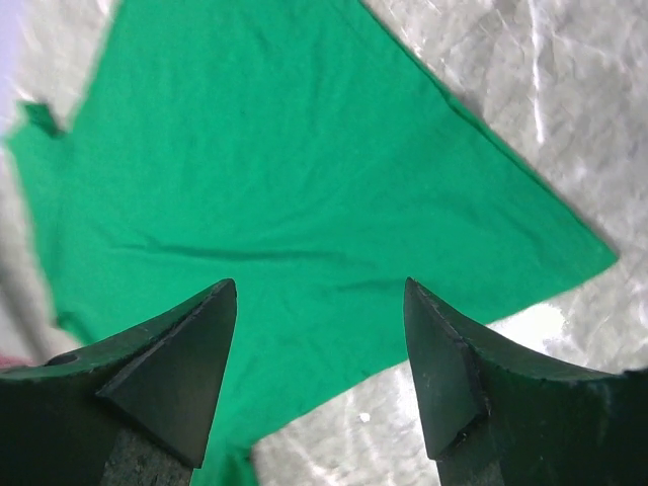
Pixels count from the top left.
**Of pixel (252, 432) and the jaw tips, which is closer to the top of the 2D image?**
The jaw tips.

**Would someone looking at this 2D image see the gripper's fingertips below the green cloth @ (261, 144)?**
Yes.

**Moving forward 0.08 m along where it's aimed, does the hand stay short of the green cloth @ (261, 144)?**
Yes.

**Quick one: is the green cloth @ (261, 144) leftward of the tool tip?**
Yes.

